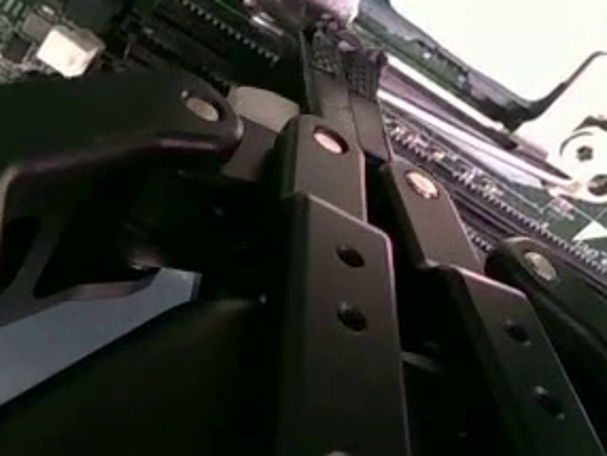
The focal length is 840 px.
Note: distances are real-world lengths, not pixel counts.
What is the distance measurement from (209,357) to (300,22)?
8.3 cm

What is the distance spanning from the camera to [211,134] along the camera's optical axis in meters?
0.110

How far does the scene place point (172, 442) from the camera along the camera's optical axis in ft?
0.244

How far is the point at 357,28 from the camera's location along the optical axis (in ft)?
0.502

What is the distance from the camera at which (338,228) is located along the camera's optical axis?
10.0 cm

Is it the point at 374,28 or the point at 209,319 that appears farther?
the point at 374,28

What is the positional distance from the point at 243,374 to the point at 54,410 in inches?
0.78

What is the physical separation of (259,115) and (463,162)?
0.197 ft

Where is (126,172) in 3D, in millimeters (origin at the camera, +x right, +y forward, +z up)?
(-22, 103, 7)

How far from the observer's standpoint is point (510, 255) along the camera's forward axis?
4.83 inches

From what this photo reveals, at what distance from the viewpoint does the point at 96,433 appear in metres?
0.072

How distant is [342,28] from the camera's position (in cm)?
15.1

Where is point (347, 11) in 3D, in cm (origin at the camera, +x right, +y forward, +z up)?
(0.8, 14.8, 3.9)

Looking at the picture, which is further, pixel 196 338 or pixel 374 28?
pixel 374 28

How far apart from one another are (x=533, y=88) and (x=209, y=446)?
10.6 centimetres

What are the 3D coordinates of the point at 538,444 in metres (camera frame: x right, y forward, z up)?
(0.021, 0.081, -0.020)

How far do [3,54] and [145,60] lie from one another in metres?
0.029

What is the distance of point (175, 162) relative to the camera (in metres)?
0.107

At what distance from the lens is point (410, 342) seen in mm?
109
